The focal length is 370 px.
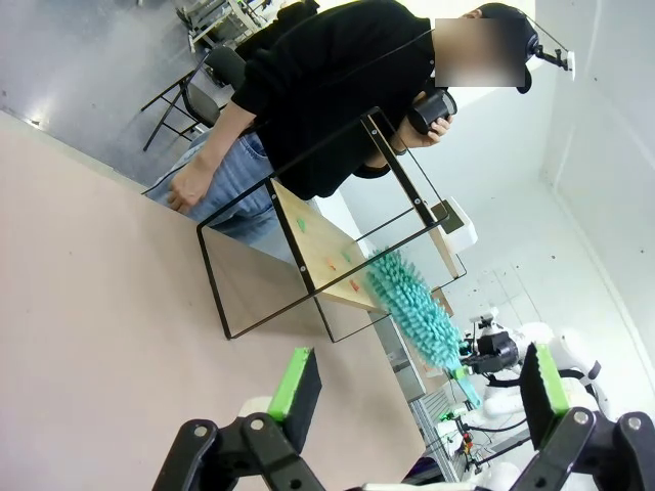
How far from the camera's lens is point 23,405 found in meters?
0.230

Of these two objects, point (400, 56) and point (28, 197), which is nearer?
point (28, 197)

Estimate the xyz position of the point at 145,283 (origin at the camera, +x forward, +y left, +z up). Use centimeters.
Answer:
(53.3, 28.4, -5.2)

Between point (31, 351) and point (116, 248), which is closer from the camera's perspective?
point (31, 351)

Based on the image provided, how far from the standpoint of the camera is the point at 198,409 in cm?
48.3

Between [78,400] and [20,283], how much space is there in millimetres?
138

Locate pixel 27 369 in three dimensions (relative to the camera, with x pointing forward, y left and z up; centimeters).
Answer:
(25.6, 28.6, -11.3)

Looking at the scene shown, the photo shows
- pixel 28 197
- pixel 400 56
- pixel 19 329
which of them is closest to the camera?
pixel 19 329

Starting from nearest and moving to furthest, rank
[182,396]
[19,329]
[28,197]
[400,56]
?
[19,329] → [28,197] → [182,396] → [400,56]

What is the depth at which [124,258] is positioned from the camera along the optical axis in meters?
0.511

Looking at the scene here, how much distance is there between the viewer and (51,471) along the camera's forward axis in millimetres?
218

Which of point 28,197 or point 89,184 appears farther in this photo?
point 89,184

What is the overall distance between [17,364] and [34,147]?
12.54 inches

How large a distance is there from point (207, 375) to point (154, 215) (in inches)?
12.74

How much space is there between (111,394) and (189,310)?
0.918 ft

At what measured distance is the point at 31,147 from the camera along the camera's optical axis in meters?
0.388

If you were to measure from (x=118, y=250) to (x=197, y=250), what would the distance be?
0.273m

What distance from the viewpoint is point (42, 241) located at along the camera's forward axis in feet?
1.166

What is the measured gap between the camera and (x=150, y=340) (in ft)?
1.558

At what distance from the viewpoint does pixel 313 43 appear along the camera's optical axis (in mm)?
677

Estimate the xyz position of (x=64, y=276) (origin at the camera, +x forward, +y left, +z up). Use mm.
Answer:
(370, 318, -31)

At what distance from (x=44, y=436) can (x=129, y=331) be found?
21.4cm

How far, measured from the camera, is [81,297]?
0.384 meters
